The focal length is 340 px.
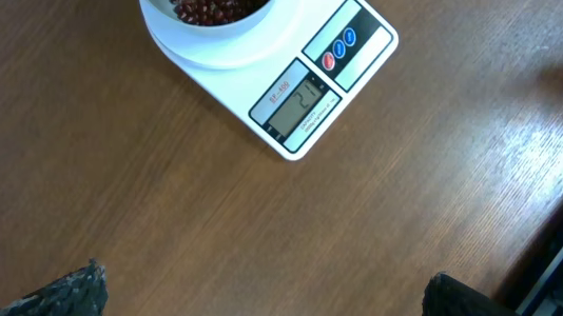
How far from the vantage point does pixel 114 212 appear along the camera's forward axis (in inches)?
12.44

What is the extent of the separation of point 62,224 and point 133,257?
75 millimetres

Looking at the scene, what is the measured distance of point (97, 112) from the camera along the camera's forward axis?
0.323 m

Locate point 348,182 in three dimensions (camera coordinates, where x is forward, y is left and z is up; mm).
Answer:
(321, -62, -23)

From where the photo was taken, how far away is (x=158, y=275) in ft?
1.024

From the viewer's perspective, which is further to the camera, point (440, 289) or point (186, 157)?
point (186, 157)

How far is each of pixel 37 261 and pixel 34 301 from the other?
1.020 ft

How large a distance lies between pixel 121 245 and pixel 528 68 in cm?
41.9

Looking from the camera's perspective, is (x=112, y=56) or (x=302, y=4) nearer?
(x=302, y=4)

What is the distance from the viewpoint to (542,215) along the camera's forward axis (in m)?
0.321

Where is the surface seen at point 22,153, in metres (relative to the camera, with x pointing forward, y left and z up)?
(0.320, 0.250, 0.005)

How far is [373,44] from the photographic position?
31.3 centimetres

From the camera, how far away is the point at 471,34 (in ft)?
1.091

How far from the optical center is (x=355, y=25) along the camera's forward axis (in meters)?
0.312

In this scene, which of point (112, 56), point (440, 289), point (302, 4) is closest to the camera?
point (440, 289)

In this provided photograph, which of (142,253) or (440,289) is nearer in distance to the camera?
(440,289)

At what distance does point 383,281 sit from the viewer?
314 millimetres

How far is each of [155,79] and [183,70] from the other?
41mm

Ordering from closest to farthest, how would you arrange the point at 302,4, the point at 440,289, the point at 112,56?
the point at 440,289
the point at 302,4
the point at 112,56

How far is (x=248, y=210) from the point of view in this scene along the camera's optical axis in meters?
0.318

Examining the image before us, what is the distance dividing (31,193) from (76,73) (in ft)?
0.405

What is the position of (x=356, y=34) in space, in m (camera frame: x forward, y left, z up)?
(0.312, -0.067, 0.111)

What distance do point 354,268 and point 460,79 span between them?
20.3 cm
